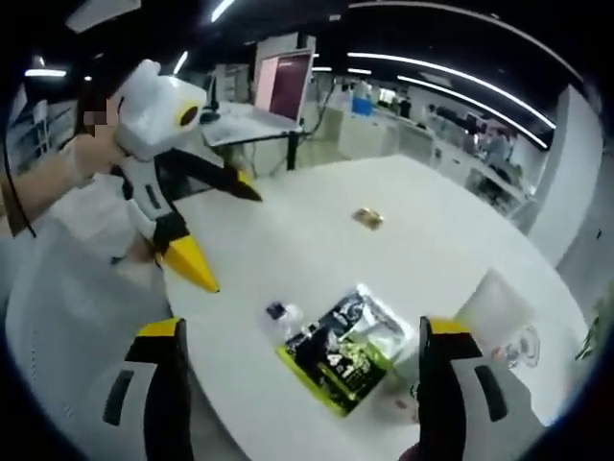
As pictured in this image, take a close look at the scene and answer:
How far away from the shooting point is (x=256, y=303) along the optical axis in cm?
26.1

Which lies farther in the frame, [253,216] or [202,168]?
[253,216]

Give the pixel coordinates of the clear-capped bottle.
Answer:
(523,348)

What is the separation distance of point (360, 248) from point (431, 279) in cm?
15.3

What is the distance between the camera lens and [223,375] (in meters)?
0.18

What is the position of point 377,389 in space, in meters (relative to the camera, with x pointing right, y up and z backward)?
(0.086, -0.185, -0.173)

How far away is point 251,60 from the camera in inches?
135.48

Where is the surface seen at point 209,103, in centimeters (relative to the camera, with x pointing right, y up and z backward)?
(-65.0, 88.4, -108.9)

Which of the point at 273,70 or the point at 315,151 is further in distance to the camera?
the point at 315,151

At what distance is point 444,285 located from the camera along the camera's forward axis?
0.31 m

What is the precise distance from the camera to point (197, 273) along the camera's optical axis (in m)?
0.13

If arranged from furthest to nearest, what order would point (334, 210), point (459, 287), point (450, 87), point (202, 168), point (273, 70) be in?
point (450, 87) > point (273, 70) > point (334, 210) > point (459, 287) > point (202, 168)

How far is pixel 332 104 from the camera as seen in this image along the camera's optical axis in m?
2.84

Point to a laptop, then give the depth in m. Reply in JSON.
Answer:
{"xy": [284, 89], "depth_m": 0.504}

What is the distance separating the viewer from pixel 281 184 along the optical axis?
528mm

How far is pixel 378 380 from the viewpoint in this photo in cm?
18.2

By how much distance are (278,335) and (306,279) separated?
0.10m

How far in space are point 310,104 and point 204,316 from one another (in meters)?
3.69

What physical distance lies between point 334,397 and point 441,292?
260 mm
